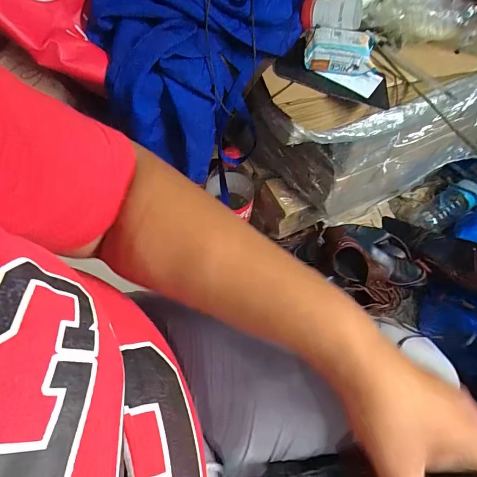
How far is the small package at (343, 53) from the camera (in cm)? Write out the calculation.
Opposite edges: (303, 57), (372, 64)
True size ≈ 8.7 cm
Apparent size = √((372 − 303)² + (64 − 57)²) = 69 px
Focal length ≈ 350 px
Depth = focal length × true size / apparent size = 350 × 8.7 / 69 = 44.1 cm
